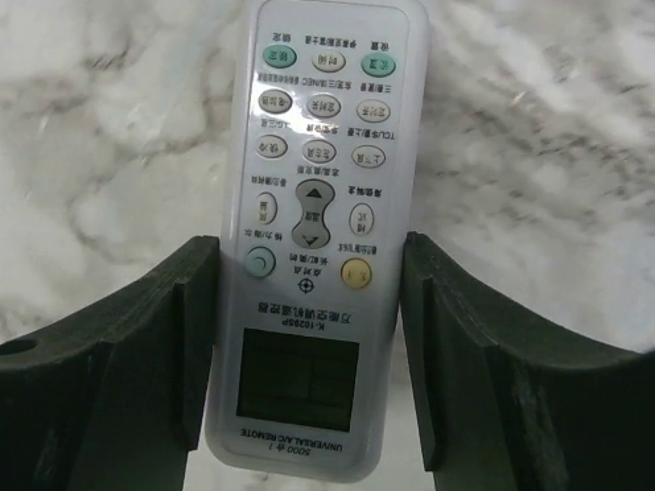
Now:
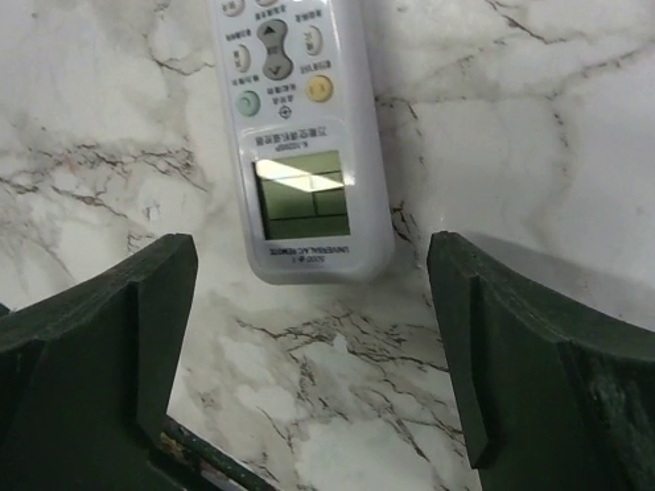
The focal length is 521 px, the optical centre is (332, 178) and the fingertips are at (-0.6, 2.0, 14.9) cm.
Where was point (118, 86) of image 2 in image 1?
[17, 238]
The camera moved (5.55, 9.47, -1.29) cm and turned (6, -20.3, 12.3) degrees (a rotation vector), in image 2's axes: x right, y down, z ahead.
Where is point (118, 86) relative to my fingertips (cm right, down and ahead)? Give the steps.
Match in image 1: (17, 238)
Lens distortion: small
Without the rotation = (17, 238) rotated by (-6, 20.3, -12.3) degrees = (250, 324)
Shift in y = 324 - 86 = 238 px
Pixels from centre = 324 - 178 = 146 px
Depth = (focal length × move down - pixels from centre × move ahead) / shift = (521 × 9.47 - 146 × (-1.29)) / 238 = (4933.87 - (-188.34)) / 238 = 5122.21 / 238 = 21.5 cm
Right of the camera = (x - centre x) × depth / focal length = (118 - 332) × 21.5 / 521 = -8.8 cm
Down from the camera = (y - centre y) × depth / focal length = (86 - 178) × 21.5 / 521 = -3.8 cm
From the fingertips = (right, down, depth) - fingertips = (-8.8, -3.8, 21.5) - (-0.6, 2.0, 14.9) = (-8.2, -5.8, 6.6) cm
If I closed now, would that point be between the fingertips? no
